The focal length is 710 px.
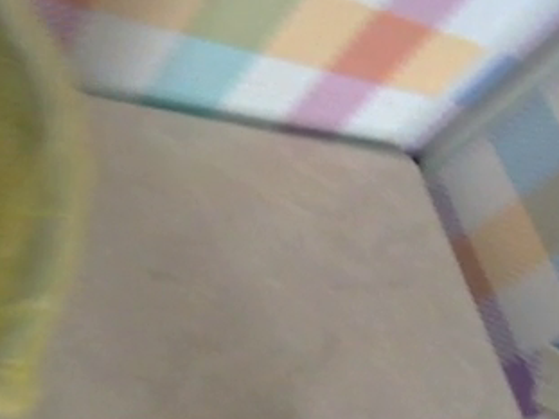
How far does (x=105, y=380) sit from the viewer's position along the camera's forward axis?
0.500 meters

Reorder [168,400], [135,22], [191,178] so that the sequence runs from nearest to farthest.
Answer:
[168,400] < [135,22] < [191,178]

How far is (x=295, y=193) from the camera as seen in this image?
0.745 meters

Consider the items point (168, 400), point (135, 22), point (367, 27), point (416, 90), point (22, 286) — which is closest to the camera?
point (22, 286)

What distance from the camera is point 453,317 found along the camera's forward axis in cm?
78.5

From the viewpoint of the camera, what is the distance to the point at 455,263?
849 mm

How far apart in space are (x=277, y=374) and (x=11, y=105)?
1.330ft

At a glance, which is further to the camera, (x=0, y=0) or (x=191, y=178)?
(x=191, y=178)

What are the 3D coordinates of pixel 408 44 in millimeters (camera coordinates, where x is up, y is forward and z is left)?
(174, 762, -137)

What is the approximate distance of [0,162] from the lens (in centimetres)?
23.8

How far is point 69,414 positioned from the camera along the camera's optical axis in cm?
47.1

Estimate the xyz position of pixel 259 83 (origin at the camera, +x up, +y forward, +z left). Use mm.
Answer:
(128, 740, 20)

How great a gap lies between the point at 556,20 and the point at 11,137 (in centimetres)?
72.8

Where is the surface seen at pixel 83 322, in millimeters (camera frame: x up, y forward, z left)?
(-83, 516, 144)

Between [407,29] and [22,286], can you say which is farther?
[407,29]

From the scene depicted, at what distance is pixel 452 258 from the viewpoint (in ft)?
2.793

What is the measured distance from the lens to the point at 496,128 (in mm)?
907

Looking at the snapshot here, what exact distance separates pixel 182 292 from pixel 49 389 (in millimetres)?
145

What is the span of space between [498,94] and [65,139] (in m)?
0.747

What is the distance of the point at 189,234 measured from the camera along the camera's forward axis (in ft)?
2.053

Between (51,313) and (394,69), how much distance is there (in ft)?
2.153

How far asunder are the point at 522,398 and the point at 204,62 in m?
0.543

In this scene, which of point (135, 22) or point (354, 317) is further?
point (354, 317)
